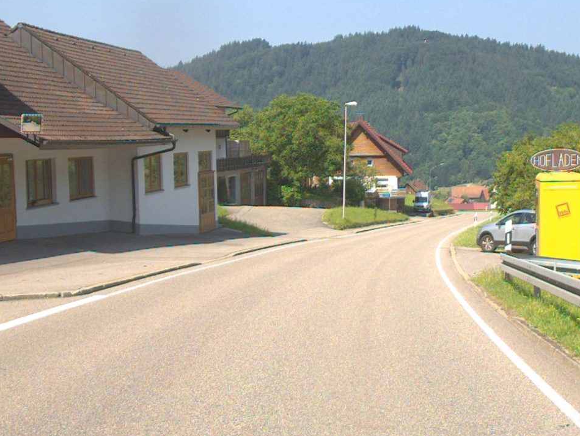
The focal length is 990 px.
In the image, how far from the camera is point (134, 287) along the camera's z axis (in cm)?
1967

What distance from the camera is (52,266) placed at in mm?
25301

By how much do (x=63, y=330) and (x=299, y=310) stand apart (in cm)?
421

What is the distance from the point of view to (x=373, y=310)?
1558 cm

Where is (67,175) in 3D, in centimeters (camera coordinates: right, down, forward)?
(-798, -145, 3598)

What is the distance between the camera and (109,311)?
1517cm

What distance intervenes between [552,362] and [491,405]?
2.50 meters

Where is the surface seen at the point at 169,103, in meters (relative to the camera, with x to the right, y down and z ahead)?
(-5.42, -4.92, 44.84)

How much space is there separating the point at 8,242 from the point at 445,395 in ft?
82.1

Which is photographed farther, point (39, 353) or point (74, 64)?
point (74, 64)

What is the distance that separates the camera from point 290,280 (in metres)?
21.9

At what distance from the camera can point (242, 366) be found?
9950 mm

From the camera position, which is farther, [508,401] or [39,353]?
[39,353]

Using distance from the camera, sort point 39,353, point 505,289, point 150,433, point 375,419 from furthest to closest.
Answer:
point 505,289, point 39,353, point 375,419, point 150,433

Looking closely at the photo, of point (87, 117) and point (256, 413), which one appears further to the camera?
point (87, 117)

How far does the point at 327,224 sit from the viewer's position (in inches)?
2631

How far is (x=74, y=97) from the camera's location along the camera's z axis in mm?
37601

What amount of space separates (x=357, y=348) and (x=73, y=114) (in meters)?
25.0

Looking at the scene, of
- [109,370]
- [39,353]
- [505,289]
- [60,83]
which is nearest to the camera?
[109,370]

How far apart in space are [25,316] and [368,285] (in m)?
8.55

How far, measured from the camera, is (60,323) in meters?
13.6

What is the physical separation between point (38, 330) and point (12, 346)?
1373 millimetres

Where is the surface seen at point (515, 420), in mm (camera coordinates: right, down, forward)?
(1729, 1476, 7491)
